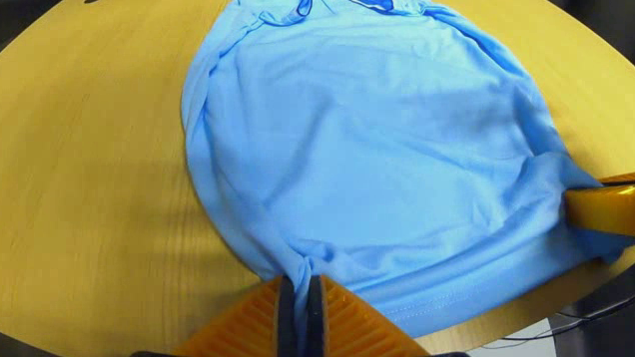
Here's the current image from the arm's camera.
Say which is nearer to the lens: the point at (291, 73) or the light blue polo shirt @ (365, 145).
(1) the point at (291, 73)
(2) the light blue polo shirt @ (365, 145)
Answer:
2
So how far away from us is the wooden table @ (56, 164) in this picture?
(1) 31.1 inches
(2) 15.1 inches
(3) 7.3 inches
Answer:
3
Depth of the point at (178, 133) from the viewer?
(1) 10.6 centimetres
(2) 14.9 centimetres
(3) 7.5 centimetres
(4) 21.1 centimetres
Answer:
4
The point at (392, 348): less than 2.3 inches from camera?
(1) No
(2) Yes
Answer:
1
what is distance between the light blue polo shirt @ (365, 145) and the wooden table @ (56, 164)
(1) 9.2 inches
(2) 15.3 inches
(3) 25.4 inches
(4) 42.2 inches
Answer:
1
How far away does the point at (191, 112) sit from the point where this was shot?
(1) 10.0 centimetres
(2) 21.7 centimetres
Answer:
2
